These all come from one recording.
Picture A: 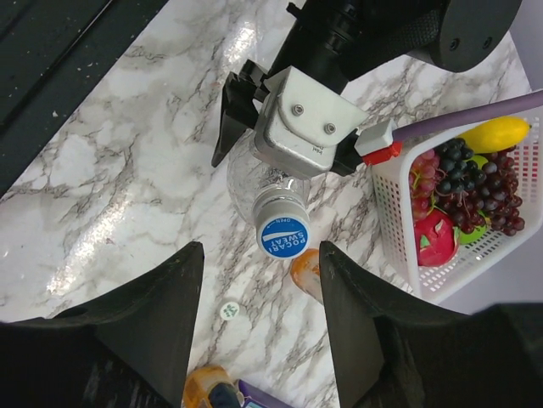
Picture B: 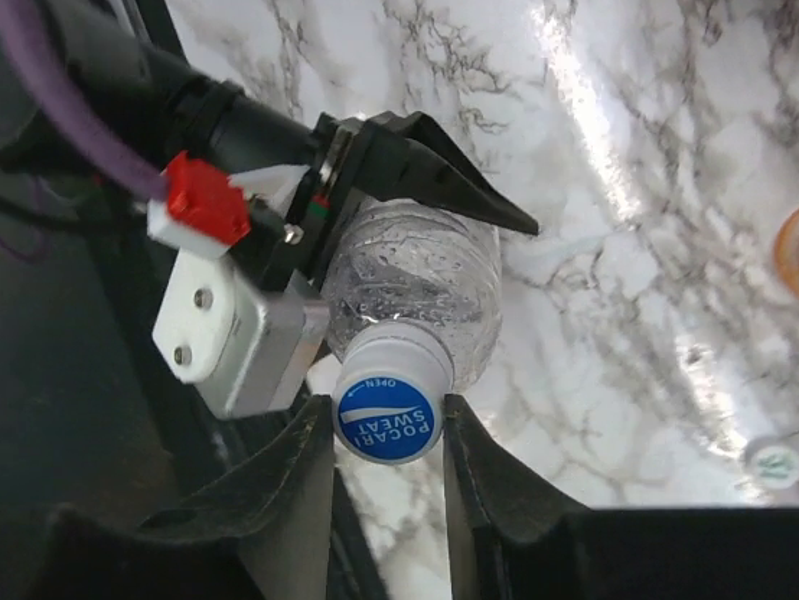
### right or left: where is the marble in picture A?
Left.

